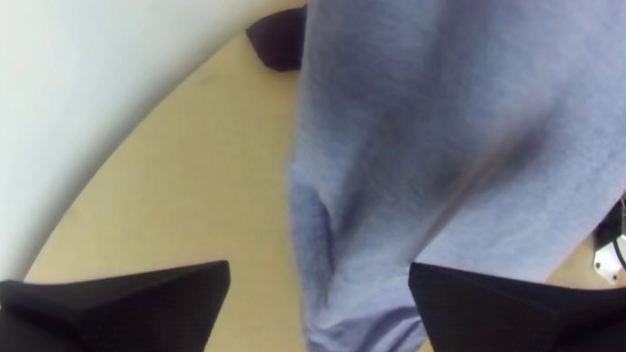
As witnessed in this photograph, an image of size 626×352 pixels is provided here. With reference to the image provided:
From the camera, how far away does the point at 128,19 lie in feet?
1.523

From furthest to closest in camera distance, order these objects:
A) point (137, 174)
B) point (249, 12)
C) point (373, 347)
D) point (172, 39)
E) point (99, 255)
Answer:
point (249, 12), point (172, 39), point (137, 174), point (99, 255), point (373, 347)

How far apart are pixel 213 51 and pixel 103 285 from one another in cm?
76.6

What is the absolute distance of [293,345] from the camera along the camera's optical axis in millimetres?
254

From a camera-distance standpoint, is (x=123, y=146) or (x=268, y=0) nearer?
(x=123, y=146)

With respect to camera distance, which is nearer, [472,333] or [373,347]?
[472,333]

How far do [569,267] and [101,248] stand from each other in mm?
571

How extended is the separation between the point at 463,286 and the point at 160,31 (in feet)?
2.240

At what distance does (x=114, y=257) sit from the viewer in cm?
31.1

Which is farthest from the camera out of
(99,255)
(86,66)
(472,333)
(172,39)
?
(172,39)

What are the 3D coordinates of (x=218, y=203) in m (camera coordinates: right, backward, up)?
(-0.107, -0.340, -0.031)

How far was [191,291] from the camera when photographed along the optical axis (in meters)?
0.079

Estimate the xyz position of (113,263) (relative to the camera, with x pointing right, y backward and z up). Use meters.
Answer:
(-0.241, -0.307, -0.102)

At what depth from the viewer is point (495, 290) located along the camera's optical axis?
0.194 feet

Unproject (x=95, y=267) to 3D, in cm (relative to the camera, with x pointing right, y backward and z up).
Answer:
(-27.0, -30.4, -11.0)

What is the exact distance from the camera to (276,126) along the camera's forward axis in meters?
0.394

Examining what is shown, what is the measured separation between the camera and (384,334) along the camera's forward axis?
245mm

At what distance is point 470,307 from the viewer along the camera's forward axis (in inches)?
2.65

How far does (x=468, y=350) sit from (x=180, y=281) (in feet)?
0.260

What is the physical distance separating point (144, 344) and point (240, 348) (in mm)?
237

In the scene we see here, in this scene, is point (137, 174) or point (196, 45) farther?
point (196, 45)

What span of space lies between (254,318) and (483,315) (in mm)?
252

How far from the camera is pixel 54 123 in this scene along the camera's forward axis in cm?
41.8
